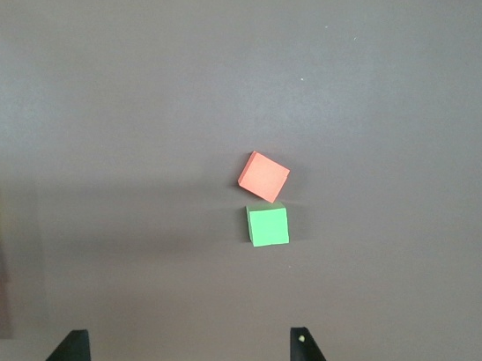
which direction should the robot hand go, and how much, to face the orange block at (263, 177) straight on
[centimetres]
9.1 centimetres to the right, 6.6 centimetres up
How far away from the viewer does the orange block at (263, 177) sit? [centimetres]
53.3 centimetres
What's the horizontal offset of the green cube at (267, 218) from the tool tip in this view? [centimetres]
10.0 centimetres to the right
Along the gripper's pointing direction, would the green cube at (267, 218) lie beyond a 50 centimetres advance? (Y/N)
N
